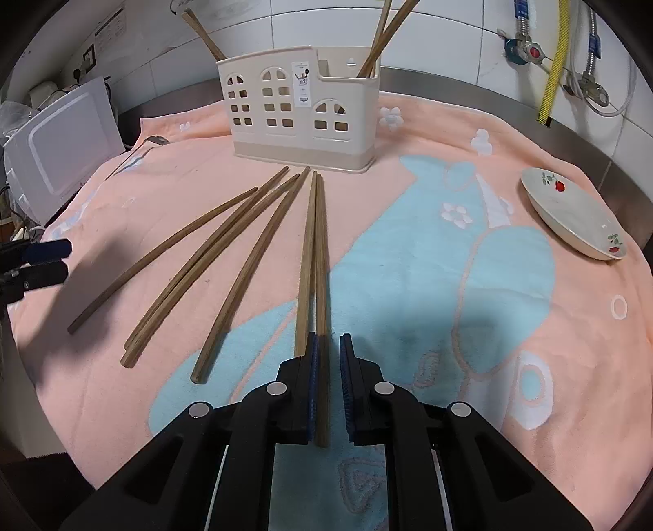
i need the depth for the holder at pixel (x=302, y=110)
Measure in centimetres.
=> 21.9 cm
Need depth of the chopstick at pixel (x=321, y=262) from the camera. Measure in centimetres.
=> 17.2 cm
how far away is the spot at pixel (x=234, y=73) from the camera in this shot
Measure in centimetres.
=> 20.6 cm
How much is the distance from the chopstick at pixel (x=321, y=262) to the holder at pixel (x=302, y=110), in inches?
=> 6.7 in
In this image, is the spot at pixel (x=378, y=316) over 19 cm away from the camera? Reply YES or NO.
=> NO
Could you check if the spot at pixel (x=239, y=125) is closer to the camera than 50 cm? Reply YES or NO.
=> YES
